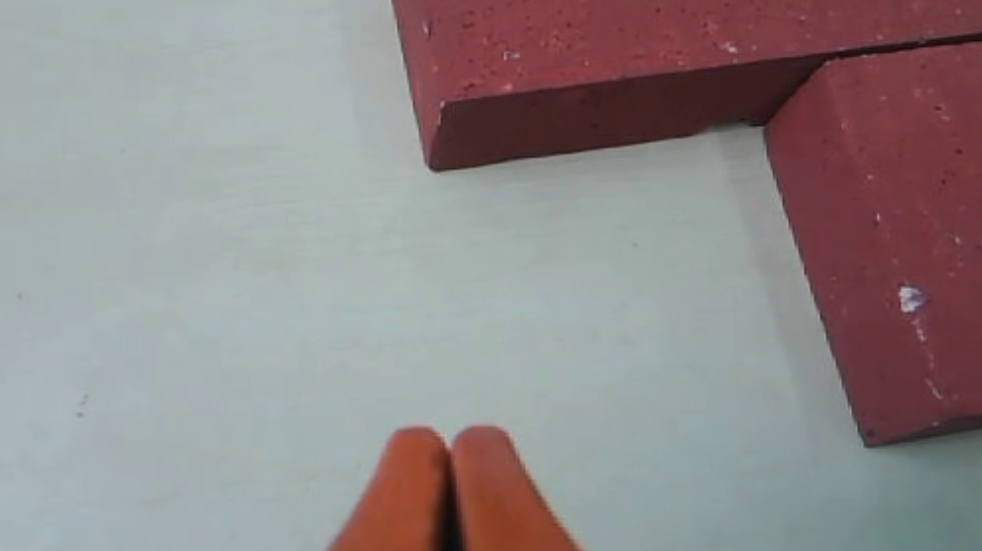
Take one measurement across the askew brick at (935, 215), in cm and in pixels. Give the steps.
Actual size ≈ 12.2 cm
Edge pixels: (915, 52), (961, 427)
Size in pixels = sqrt((961 - 915)^2 + (427 - 52)^2) = 378 px
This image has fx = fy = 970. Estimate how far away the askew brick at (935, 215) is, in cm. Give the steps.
Depth = focal length * actual size / size in pixels = 970 * 12.2 / 378 = 31.3 cm
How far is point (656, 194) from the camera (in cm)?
35.0
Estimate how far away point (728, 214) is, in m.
0.35
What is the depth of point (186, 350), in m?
0.31
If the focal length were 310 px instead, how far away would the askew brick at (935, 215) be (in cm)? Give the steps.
Depth = focal length * actual size / size in pixels = 310 * 12.2 / 378 = 10.0 cm
